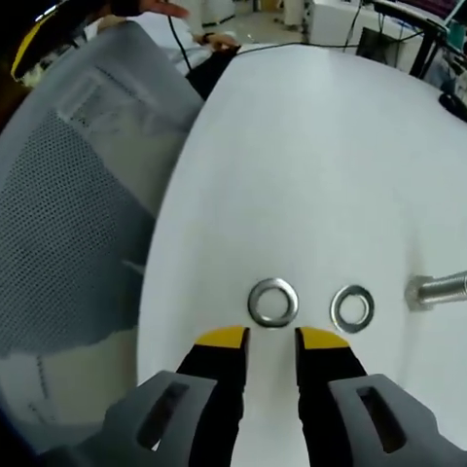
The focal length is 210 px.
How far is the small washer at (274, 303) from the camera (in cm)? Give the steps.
Physical span ≈ 3.5 cm
Opposite edges: (248, 303), (298, 303)
Span in the image = 298 − 248 = 50 px
Distance from the camera = focal length × physical span ÷ span in the image = 210 × 3.5 ÷ 50 = 14.7 cm
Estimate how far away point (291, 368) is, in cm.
12.4
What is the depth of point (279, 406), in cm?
11.4
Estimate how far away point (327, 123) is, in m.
0.192
